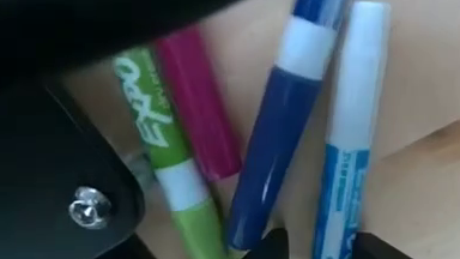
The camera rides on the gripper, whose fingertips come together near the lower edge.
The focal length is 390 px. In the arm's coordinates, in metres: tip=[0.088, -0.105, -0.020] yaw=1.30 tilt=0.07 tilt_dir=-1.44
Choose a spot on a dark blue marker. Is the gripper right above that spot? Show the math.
Dark blue marker: pixel (276, 142)
Where the gripper would land: (323, 248)
Offset right in the image ≈ -0.012 m
Offset up in the image ≈ 0.034 m
Image right, in the arm's axes = (cos(yaw), sin(yaw)) = (cos(1.30), sin(1.30)) = (0.267, 0.964)
Image up, in the arm's axes = (-sin(yaw), cos(yaw)) = (-0.964, 0.267)
Move = offset right * image right + offset up * image up = -0.012 * (0.267, 0.964) + 0.034 * (-0.964, 0.267) = (-0.036, -0.002) m
Goal = tip + move = (0.088, -0.105) + (-0.036, -0.002) = (0.052, -0.107) m
Distance to move = sqrt((-0.036)^2 + (-0.002)^2) = 0.036 m
Lined up (within 0.02 m)? 0.036 >= 0.02, so no
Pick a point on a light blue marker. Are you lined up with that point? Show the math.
Light blue marker: pixel (344, 167)
Where the gripper would land: (323, 248)
Offset right in the image ≈ 0.004 m
Offset up in the image ≈ 0.027 m
Image right, in the arm's axes = (cos(yaw), sin(yaw)) = (cos(1.30), sin(1.30)) = (0.267, 0.964)
Image up, in the arm's axes = (-sin(yaw), cos(yaw)) = (-0.964, 0.267)
Move = offset right * image right + offset up * image up = 0.004 * (0.267, 0.964) + 0.027 * (-0.964, 0.267) = (-0.025, 0.011) m
Goal = tip + move = (0.088, -0.105) + (-0.025, 0.011) = (0.063, -0.094) m
Distance to move = sqrt((-0.025)^2 + 0.011^2) = 0.027 m
Lined up (within 0.02 m)? 0.027 >= 0.02, so no
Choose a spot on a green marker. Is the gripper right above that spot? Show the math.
Green marker: pixel (168, 142)
Where the gripper would land: (323, 248)
Offset right in the image ≈ -0.037 m
Offset up in the image ≈ 0.033 m
Image right, in the arm's axes = (cos(yaw), sin(yaw)) = (cos(1.30), sin(1.30)) = (0.267, 0.964)
Image up, in the arm's axes = (-sin(yaw), cos(yaw)) = (-0.964, 0.267)
Move = offset right * image right + offset up * image up = -0.037 * (0.267, 0.964) + 0.033 * (-0.964, 0.267) = (-0.042, -0.027) m
Goal = tip + move = (0.088, -0.105) + (-0.042, -0.027) = (0.046, -0.132) m
Distance to move = sqrt((-0.042)^2 + (-0.027)^2) = 0.050 m
Lined up (within 0.02 m)? 0.050 >= 0.02, so no
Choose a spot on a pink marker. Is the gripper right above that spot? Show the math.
Pink marker: pixel (199, 103)
Where the gripper would land: (323, 248)
Offset right in the image ≈ -0.029 m
Offset up in the image ≈ 0.042 m
Image right, in the arm's axes = (cos(yaw), sin(yaw)) = (cos(1.30), sin(1.30)) = (0.267, 0.964)
Image up, in the arm's axes = (-sin(yaw), cos(yaw)) = (-0.964, 0.267)
Move = offset right * image right + offset up * image up = -0.029 * (0.267, 0.964) + 0.042 * (-0.964, 0.267) = (-0.048, -0.017) m
Goal = tip + move = (0.088, -0.105) + (-0.048, -0.017) = (0.040, -0.122) m
Distance to move = sqrt((-0.048)^2 + (-0.017)^2) = 0.051 m
Lined up (within 0.02 m)? 0.051 >= 0.02, so no
